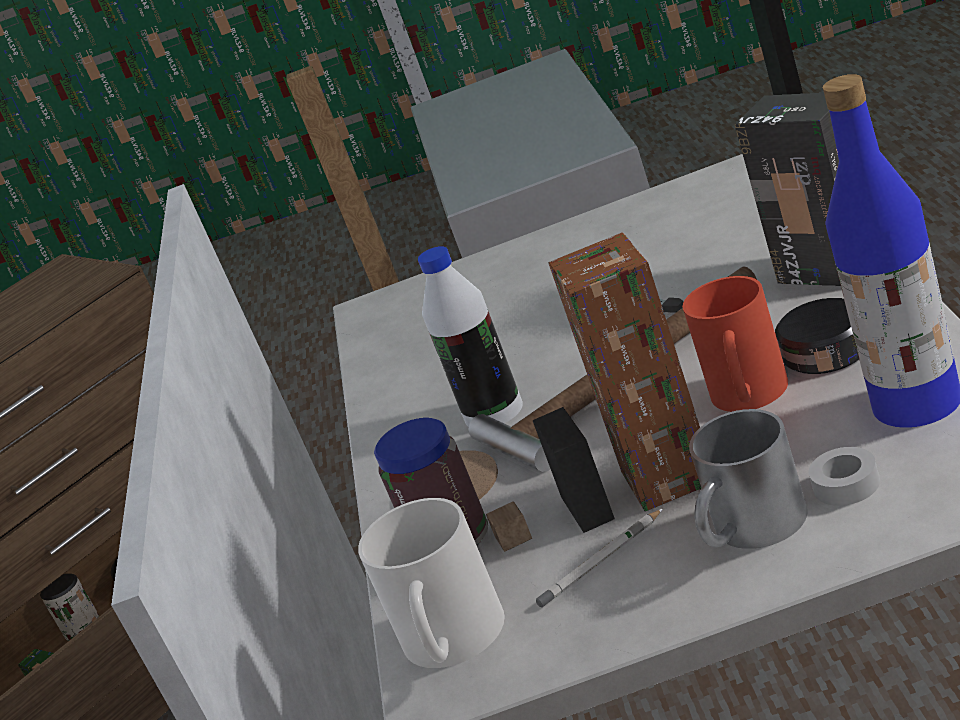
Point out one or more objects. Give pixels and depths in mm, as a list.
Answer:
- mug (749, 487): 1193 mm
- jar (428, 469): 1301 mm

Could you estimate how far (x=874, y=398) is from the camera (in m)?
1.30

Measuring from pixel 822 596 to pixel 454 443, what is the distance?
347 millimetres

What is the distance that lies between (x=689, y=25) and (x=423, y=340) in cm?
313.4

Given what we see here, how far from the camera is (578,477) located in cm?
129.3

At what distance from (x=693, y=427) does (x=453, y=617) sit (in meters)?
0.26

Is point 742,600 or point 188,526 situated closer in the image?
point 742,600

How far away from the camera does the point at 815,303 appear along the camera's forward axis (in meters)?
1.45

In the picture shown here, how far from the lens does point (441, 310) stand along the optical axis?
4.802ft

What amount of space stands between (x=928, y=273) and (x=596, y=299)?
0.27 meters

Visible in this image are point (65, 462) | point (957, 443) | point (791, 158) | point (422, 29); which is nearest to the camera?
point (957, 443)

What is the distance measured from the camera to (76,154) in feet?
15.66

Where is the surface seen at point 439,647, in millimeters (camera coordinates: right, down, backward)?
(-32, 225, -1199)

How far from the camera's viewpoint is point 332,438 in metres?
3.53

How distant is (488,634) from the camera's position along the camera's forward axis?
1.23m

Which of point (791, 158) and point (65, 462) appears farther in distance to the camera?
point (65, 462)

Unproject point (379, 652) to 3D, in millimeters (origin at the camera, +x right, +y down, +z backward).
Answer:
(-83, 242, -1268)

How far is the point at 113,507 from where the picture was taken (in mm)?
2876
